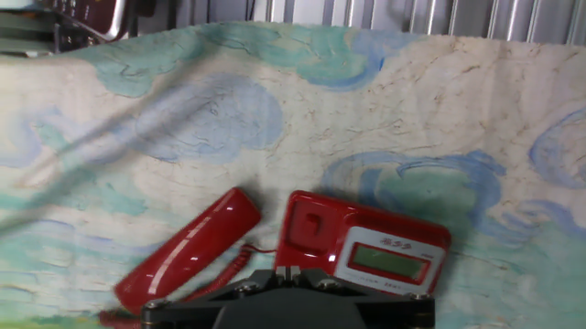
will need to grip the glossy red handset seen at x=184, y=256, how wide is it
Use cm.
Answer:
About 4.5 centimetres
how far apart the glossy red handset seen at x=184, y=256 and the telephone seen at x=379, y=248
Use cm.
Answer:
About 19.9 centimetres
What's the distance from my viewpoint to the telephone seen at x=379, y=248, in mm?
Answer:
About 391 millimetres
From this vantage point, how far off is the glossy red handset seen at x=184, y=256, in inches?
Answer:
About 16.9 inches
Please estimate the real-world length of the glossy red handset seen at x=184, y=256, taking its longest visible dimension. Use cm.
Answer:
About 18.3 centimetres
